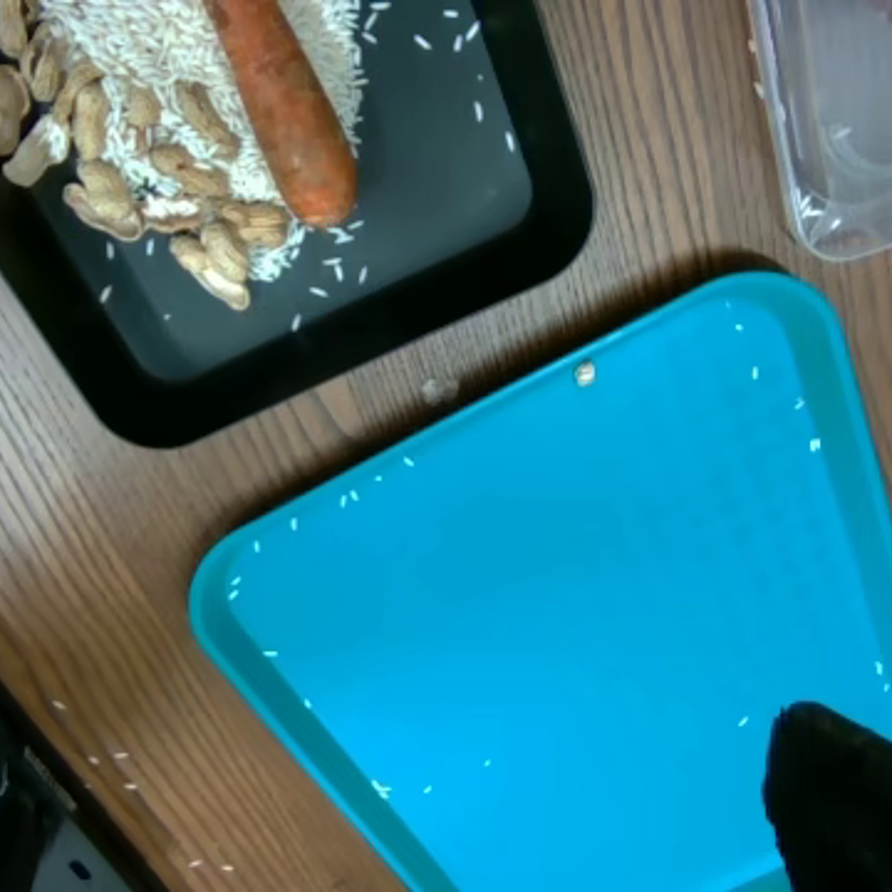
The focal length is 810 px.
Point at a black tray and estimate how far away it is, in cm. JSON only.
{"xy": [474, 209], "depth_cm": 29.9}
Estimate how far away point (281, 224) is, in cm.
28.6
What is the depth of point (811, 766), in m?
0.087
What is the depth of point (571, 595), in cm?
38.6
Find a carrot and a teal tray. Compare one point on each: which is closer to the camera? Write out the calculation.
Carrot: pixel (293, 120), depth ~ 25.1 cm
Teal tray: pixel (519, 628), depth ~ 39.1 cm
Depths: 25.1 < 39.1
Closer to the camera: carrot
